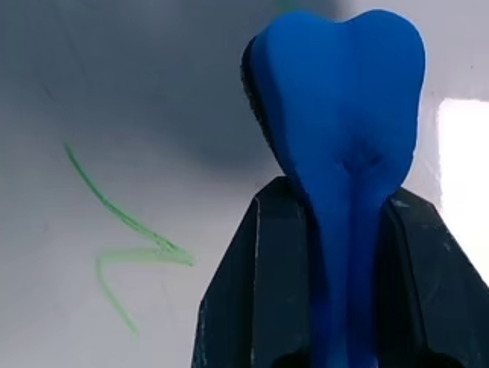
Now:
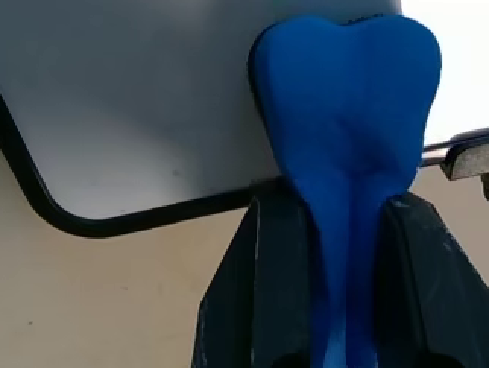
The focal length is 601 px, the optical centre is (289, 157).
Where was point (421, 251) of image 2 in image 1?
on the gripper
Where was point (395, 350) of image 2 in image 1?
on the gripper
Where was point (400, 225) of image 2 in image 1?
on the gripper
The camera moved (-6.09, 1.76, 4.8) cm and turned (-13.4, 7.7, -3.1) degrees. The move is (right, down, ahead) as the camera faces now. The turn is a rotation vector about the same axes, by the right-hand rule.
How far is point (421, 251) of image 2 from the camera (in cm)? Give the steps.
In image 1: it moves with the camera, so can't triangulate
Estimated depth ≈ 9.3 cm
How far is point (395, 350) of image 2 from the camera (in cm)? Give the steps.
In image 1: it moves with the camera, so can't triangulate
Estimated depth ≈ 9.1 cm
